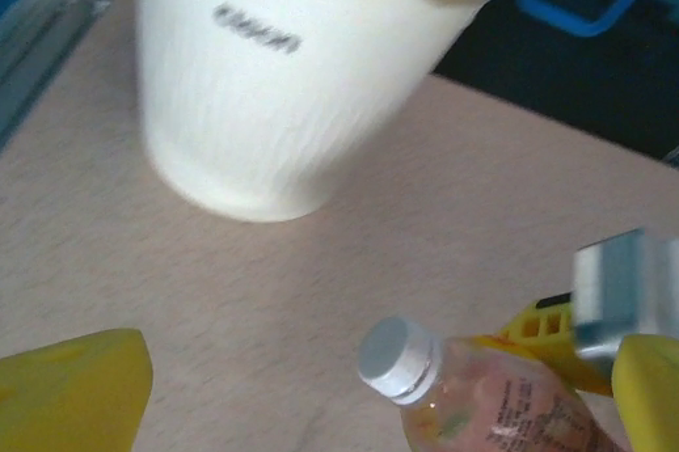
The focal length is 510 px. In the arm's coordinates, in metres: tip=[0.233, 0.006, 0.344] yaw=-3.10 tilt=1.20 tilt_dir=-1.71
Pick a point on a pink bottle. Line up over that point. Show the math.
Pink bottle: pixel (504, 423)
Where the gripper would land: below the picture
Error right in the picture ≈ 0.090 m
Error up in the picture ≈ 0.016 m
Picture right, in the arm's axes = (cos(yaw), sin(yaw)) = (cos(-3.10), sin(-3.10)) = (-0.999, -0.042)
Picture up, in the arm's axes = (-sin(yaw), cos(yaw)) = (0.042, -0.999)
Move = error right × picture right + error up × picture up = 0.090 × (-0.999, -0.042) + 0.016 × (0.042, -0.999) = (-0.089, -0.020) m
Target = tip + move = (0.233, 0.006) + (-0.089, -0.020) = (0.144, -0.014) m
Distance to move = √((-0.089)² + (-0.020)²) = 0.091 m
Lined up before moving (within 0.02 m)? 0.091 ≥ 0.02, so no
